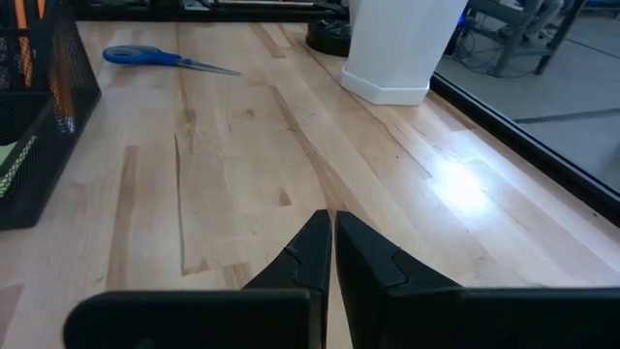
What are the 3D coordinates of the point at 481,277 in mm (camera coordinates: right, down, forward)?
(120, 73, 216)

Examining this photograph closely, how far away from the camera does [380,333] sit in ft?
0.202

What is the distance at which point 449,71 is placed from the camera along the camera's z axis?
257.8 cm

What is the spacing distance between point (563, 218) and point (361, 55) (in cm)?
27.2

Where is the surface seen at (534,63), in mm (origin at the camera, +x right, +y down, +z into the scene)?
(2112, -1019, 2913)

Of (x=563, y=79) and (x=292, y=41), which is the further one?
(x=563, y=79)

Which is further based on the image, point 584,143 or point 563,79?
point 563,79

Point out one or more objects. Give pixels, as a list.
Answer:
- table (332, 223)

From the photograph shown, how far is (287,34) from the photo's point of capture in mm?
603

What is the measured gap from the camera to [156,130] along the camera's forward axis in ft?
1.045

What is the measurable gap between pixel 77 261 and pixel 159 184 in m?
0.080

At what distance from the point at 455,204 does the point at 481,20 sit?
3.496 meters

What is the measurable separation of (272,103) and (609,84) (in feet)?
11.507

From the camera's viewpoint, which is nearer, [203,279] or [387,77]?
[203,279]

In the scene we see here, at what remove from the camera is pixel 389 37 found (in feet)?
1.179

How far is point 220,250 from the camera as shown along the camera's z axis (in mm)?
215

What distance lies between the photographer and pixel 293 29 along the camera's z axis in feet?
2.064

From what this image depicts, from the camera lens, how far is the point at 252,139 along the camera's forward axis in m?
0.322
